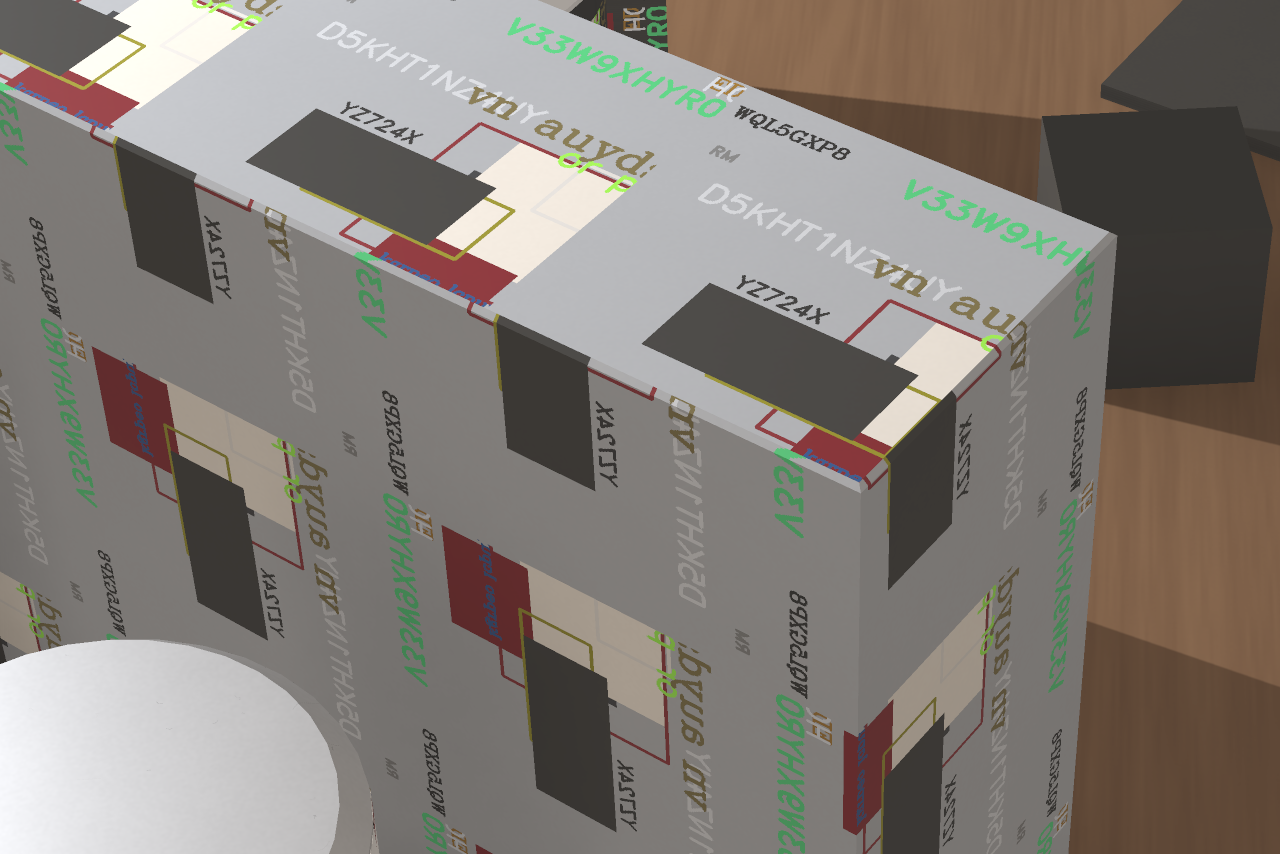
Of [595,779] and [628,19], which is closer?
[595,779]

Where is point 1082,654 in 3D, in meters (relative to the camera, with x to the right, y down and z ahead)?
(0.067, 0.034, 0.488)

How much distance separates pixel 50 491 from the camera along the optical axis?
52.9 cm

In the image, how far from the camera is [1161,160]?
0.637 metres

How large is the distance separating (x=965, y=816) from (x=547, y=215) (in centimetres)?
11.0

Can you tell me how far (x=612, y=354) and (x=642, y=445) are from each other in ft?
0.041

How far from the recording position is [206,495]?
19.63 inches

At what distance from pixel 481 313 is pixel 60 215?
0.276 ft

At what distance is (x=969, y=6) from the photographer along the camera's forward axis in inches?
29.40

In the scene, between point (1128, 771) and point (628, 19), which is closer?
point (1128, 771)

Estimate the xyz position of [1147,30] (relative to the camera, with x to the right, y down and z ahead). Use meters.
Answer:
(0.115, -0.090, 0.737)

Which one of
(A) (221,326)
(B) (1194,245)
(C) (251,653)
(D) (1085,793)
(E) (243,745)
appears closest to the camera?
(E) (243,745)

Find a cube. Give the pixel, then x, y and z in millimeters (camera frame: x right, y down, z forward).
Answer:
(1169,237), at (101, -36, 621)

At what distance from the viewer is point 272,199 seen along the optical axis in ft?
1.464

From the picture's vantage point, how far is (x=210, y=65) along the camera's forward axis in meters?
0.471

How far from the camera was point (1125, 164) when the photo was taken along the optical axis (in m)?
0.636

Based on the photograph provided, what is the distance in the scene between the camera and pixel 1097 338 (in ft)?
1.456

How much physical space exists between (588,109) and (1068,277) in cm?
7.5
